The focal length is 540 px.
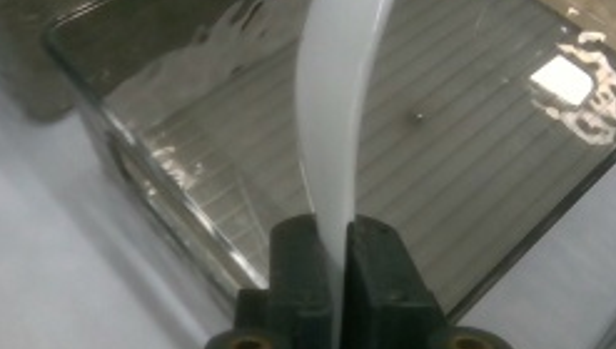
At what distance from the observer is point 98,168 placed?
23.9cm

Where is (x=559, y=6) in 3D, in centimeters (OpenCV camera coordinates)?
(14.0, -9.3, 31.8)

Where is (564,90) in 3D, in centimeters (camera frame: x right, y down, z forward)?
(13.0, -4.2, 28.6)

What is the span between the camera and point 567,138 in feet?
0.88

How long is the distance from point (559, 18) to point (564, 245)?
0.14 m

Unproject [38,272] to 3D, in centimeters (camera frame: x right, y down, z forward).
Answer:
(-10.9, 4.0, 21.1)

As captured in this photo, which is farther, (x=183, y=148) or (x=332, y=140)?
(x=183, y=148)

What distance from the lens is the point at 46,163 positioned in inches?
9.36

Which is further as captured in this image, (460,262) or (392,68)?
(392,68)

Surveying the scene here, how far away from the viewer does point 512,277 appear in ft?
0.76

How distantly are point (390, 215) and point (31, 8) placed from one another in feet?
0.53

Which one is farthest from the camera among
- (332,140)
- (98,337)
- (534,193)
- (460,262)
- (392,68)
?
(392,68)

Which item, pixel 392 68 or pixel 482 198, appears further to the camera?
pixel 392 68

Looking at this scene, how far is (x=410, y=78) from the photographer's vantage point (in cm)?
28.0

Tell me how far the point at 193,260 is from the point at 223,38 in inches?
4.15

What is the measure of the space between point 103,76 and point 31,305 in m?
0.09

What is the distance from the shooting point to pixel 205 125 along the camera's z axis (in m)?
0.25

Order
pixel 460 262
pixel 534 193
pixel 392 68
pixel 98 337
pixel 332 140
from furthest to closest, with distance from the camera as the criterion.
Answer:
pixel 392 68, pixel 534 193, pixel 460 262, pixel 98 337, pixel 332 140

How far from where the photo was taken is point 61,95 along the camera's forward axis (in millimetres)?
240

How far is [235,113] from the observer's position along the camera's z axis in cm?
26.0

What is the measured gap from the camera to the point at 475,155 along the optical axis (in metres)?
0.26

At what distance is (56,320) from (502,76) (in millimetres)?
240

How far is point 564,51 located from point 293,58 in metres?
0.15
